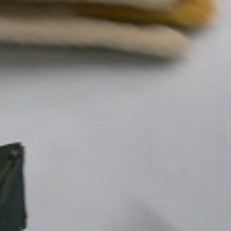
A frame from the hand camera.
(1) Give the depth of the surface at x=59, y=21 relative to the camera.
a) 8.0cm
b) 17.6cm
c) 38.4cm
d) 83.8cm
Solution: b) 17.6cm
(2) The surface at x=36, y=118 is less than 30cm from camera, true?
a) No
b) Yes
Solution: b) Yes
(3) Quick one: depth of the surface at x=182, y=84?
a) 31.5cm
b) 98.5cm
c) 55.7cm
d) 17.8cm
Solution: d) 17.8cm
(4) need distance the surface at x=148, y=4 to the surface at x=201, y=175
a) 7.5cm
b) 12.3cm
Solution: a) 7.5cm
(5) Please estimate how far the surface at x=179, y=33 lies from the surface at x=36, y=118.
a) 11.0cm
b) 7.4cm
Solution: b) 7.4cm
